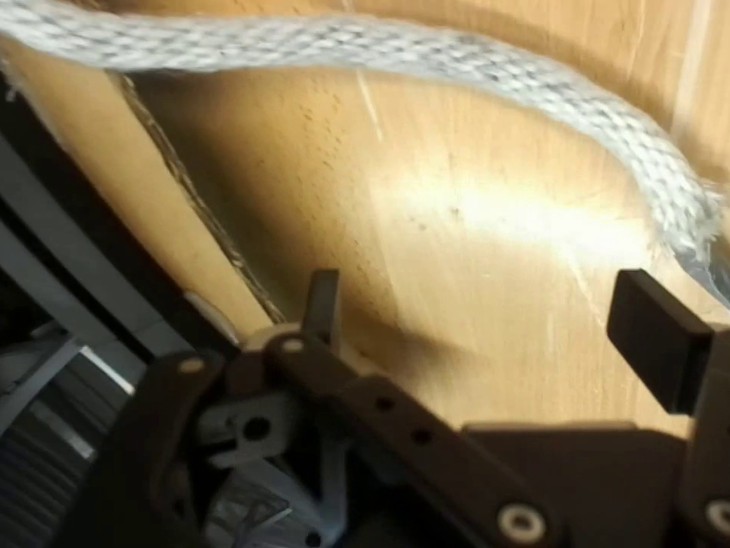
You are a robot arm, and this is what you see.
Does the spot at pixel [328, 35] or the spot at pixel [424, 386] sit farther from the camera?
The spot at pixel [424, 386].
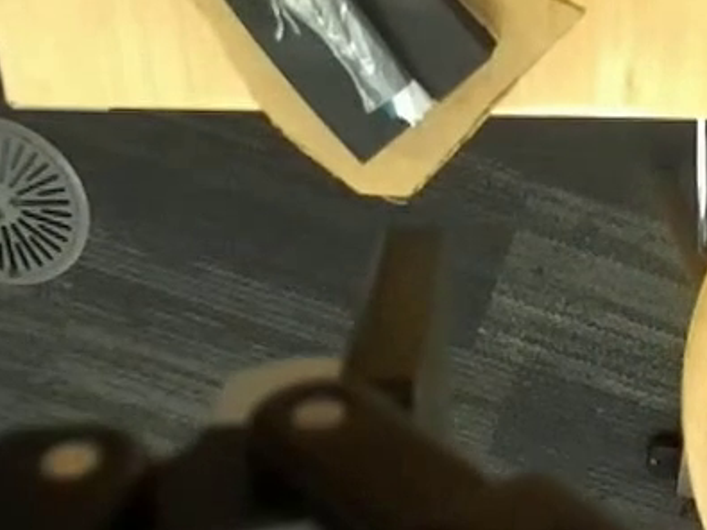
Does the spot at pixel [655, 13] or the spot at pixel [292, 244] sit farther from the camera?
The spot at pixel [292, 244].
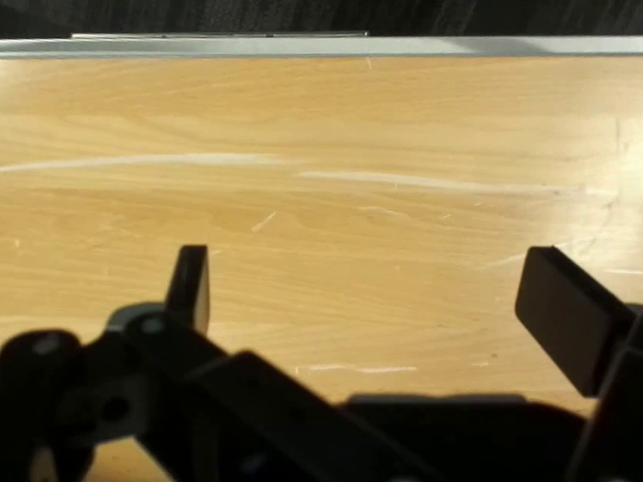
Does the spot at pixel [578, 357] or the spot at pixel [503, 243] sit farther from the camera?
The spot at pixel [503, 243].
